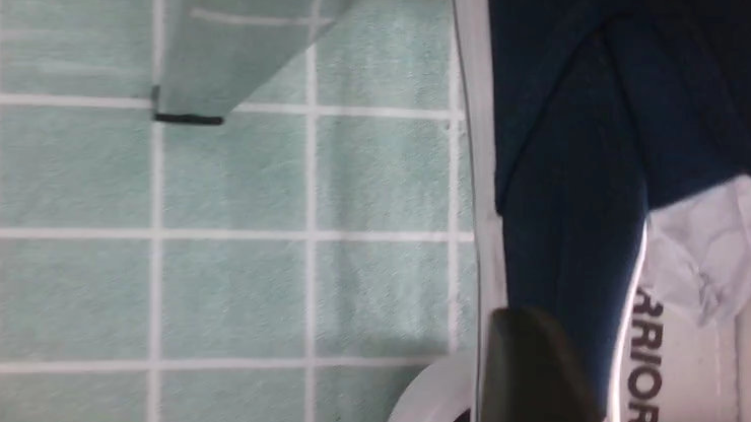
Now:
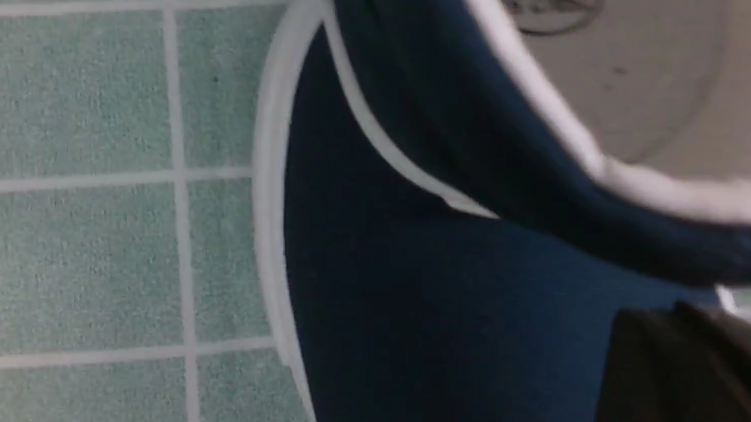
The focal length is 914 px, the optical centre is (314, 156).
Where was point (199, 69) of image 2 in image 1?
[328, 412]
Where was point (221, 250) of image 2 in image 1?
out of view
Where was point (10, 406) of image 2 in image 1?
out of view
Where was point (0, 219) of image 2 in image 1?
out of view
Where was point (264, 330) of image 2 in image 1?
out of view
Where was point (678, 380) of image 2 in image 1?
on the gripper
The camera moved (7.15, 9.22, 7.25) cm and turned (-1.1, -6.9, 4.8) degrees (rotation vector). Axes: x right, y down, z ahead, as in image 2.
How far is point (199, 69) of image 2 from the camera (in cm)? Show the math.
In image 1: (328, 412)
Lens distortion: small
Without the rotation = (328, 412) rotated by (1.1, 6.9, -4.8) degrees = (459, 389)
Parallax in y = 389 − 69 = 320 px
Pixels from centre = 389 − 156 = 233 px
Depth = (focal length × move down − pixels from centre × move ahead) ÷ parallax = (914 × 9.22 − 233 × 7.25) ÷ 320 = (8427.08 − 1689.25) ÷ 320 = 6737.83 ÷ 320 = 21.1 cm
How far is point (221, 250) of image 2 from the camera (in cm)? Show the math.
In image 1: out of view, so can't triangulate
Depth ≈ 21.0 cm
